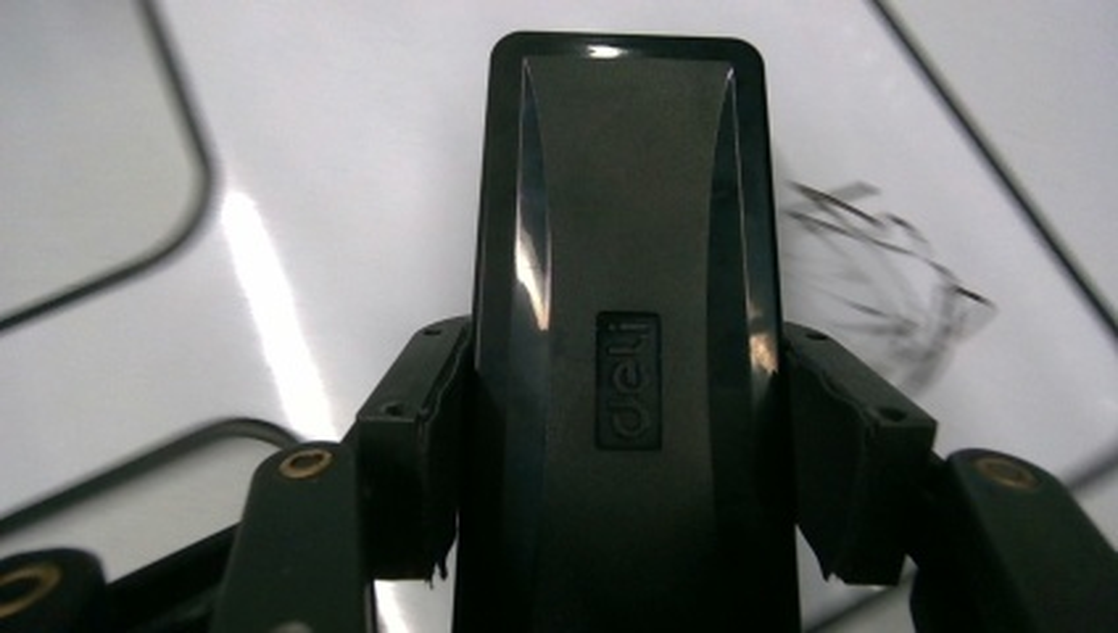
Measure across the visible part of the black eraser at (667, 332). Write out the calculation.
Actual span ≈ 4.0 cm
Endpoints: (475, 332), (779, 332)
Span in pixels = 779 − 475 = 304 px
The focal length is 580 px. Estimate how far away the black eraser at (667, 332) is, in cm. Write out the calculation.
Distance from the camera = focal length × actual span / span in pixels = 580 × 4.0 / 304 = 7.6 cm
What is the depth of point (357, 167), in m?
0.128
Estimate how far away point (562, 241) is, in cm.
8.0
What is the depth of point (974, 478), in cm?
5.8
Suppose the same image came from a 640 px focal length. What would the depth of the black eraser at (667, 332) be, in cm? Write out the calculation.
Distance from the camera = focal length × actual span / span in pixels = 640 × 4.0 / 304 = 8.4 cm
